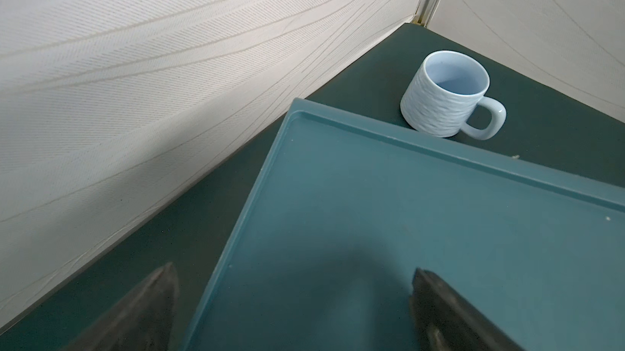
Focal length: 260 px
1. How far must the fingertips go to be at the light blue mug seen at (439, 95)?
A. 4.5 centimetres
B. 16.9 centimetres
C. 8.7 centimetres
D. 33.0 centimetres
D. 33.0 centimetres
